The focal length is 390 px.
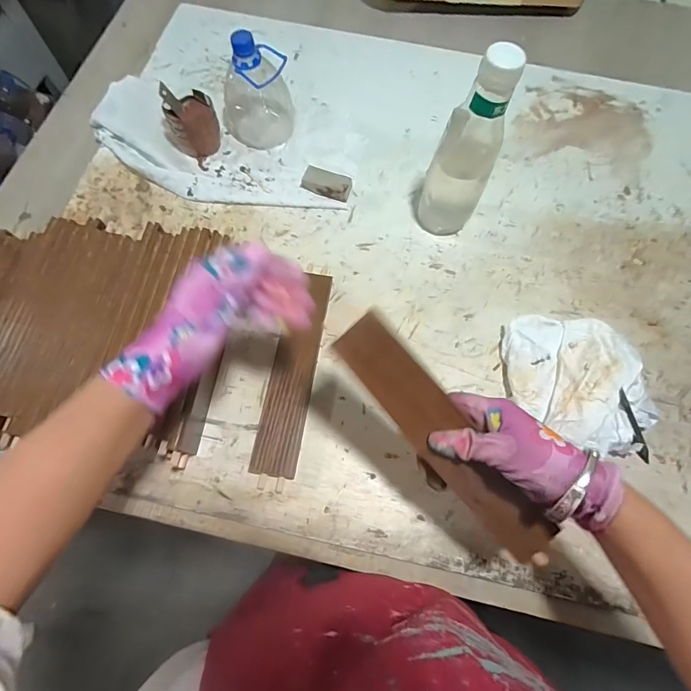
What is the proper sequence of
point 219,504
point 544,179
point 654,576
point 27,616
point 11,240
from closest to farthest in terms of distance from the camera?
point 654,576, point 219,504, point 11,240, point 544,179, point 27,616

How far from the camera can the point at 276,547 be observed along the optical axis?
1.391 ft

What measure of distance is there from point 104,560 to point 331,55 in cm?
157.3

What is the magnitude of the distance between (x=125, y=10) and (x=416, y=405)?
2.999ft

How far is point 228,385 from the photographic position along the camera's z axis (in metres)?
0.48

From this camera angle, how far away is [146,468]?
1.461 ft

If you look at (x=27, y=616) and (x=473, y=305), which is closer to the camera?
(x=473, y=305)

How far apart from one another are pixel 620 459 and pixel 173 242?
604 mm

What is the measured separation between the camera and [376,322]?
0.31m

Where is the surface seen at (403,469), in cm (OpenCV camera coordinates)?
(6.7, 14.3, 44.9)

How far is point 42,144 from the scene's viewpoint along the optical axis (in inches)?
23.50

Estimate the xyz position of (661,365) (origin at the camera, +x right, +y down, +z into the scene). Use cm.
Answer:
(41.4, 2.7, 51.0)

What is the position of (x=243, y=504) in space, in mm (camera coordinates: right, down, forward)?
(-114, 177, 434)

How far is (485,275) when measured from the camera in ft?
1.80

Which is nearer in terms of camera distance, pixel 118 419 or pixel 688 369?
pixel 118 419

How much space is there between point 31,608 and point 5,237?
1.35 meters

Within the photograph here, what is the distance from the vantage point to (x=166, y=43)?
2.214 feet

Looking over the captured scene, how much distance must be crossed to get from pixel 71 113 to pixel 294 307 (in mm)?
570

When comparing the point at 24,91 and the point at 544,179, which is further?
the point at 24,91

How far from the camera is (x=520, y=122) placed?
0.66 m

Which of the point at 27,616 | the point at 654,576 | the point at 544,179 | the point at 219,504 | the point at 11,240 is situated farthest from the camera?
the point at 27,616

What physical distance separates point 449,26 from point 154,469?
0.92 metres

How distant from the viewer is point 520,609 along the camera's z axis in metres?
0.41
